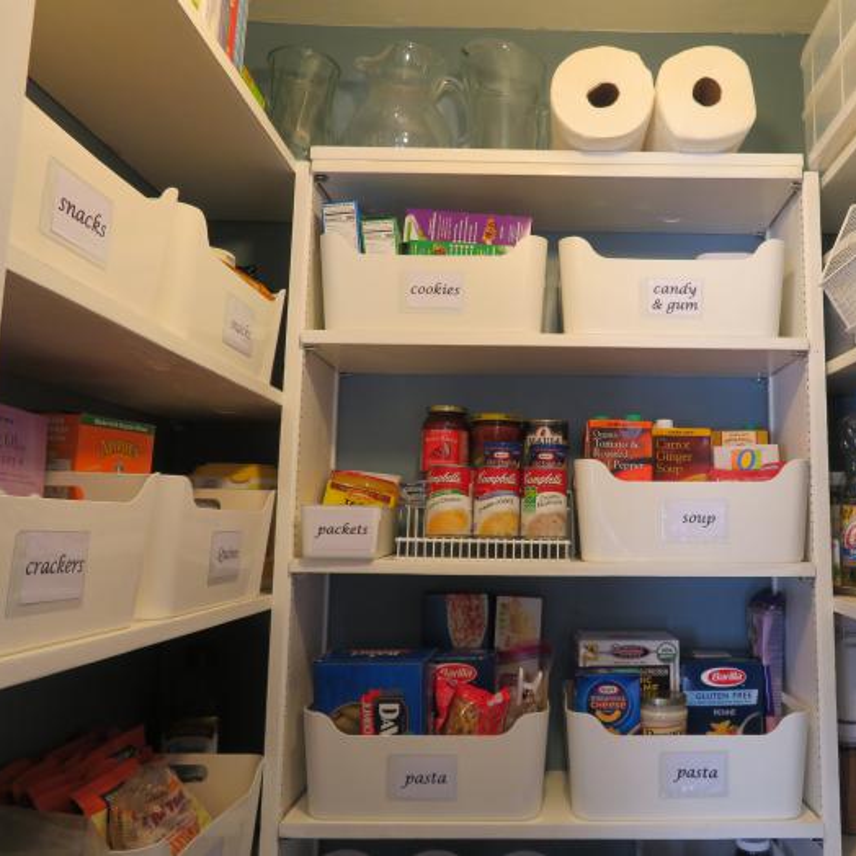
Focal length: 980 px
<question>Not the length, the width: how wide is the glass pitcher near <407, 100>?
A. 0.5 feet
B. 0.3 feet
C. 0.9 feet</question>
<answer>A</answer>
